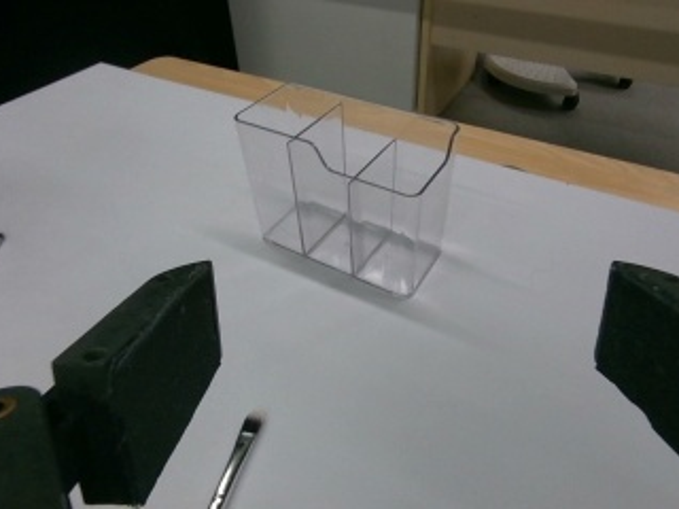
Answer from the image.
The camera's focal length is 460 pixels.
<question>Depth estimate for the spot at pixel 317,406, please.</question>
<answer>0.254 meters.</answer>
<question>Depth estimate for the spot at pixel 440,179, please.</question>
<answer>0.265 meters.</answer>
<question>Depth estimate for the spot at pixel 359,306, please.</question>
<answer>0.303 meters.</answer>
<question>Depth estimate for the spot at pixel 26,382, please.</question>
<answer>0.274 meters.</answer>
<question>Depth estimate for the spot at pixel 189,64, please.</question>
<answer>0.664 meters.</answer>
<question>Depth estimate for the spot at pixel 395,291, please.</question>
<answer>0.306 meters.</answer>
